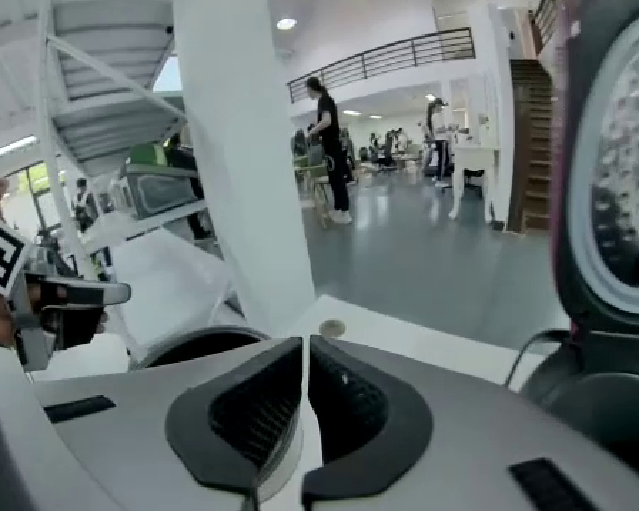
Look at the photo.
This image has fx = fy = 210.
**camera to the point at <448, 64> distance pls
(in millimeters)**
3376 mm.

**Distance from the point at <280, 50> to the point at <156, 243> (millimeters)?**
7088 mm.

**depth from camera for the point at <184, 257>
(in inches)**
51.0 in.

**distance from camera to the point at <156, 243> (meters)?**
1.655 m.

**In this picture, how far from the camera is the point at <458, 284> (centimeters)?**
136.1 cm.

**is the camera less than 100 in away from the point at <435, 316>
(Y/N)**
Y.

